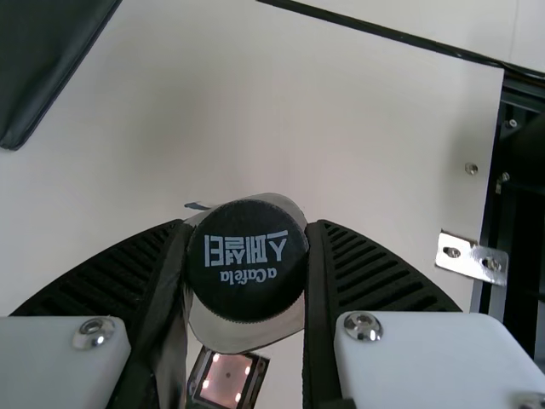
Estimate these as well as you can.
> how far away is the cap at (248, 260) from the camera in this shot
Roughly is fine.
The distance between the camera and the cap at (248, 260) comes out to 105 millimetres.
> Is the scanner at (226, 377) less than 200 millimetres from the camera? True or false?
false
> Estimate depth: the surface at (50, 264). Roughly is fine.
The photo places the surface at (50, 264) at a depth of 304 millimetres.
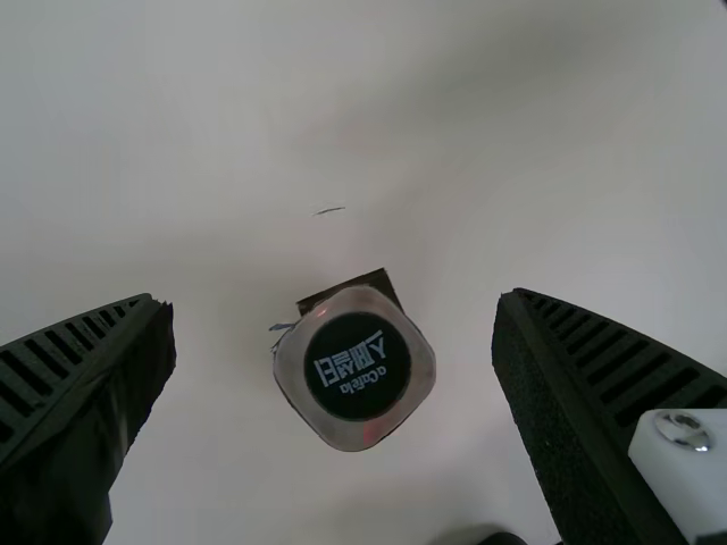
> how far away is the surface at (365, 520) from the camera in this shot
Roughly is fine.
The distance between the camera and the surface at (365, 520) comes out to 299 millimetres.
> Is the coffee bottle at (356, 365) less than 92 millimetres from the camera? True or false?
false
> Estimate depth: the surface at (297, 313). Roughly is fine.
The photo places the surface at (297, 313) at a depth of 326 millimetres.
